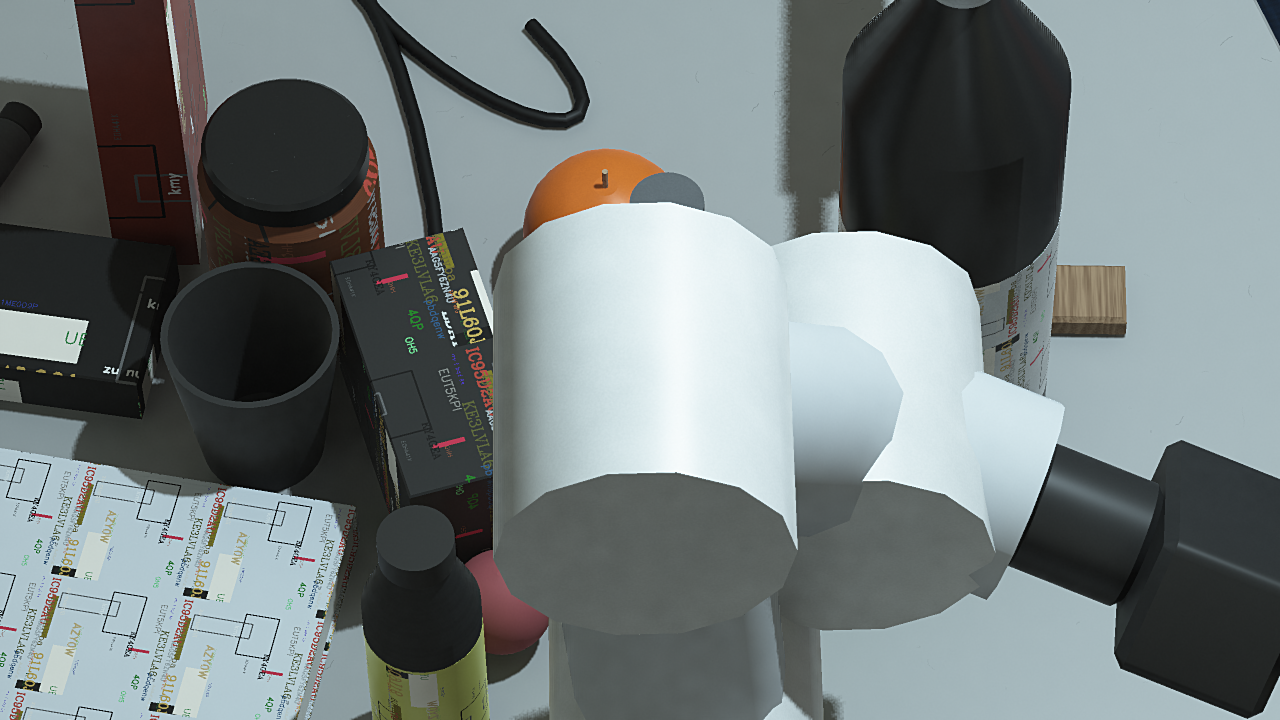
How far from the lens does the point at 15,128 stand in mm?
2325

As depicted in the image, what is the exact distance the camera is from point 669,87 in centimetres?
235.5

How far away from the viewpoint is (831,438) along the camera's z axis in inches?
74.15

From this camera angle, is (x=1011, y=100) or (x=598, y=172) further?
(x=598, y=172)

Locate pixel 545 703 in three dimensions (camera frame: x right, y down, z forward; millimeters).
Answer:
(-38, 139, 2175)

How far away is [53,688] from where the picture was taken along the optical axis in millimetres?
2153

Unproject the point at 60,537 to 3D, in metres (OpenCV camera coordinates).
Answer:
(-0.237, 0.073, 2.194)

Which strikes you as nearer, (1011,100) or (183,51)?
(1011,100)

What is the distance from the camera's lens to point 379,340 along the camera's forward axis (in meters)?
2.184

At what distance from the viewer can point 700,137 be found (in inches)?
92.08

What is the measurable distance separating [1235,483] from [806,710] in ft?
0.606

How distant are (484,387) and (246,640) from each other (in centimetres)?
14.0

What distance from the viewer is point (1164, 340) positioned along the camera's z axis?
89.52 inches

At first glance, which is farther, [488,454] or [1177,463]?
[488,454]

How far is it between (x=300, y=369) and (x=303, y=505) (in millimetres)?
68

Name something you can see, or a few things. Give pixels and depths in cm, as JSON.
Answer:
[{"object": "jar", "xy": [289, 179], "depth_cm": 218.9}, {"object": "cup", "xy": [254, 370], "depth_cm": 225.0}]

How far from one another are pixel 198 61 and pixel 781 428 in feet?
1.874

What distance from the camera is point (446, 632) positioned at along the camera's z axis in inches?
81.36
